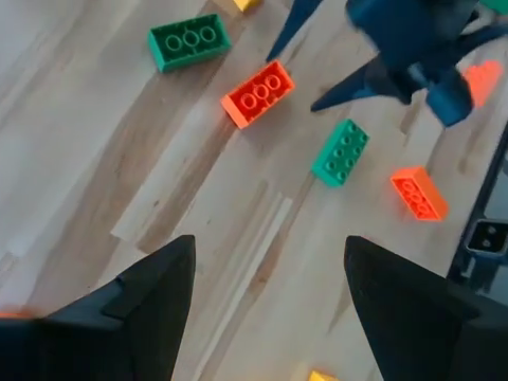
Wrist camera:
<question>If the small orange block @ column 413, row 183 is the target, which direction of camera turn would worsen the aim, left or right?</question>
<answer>left</answer>
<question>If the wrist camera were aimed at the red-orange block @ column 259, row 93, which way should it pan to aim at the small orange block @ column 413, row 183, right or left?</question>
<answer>right</answer>
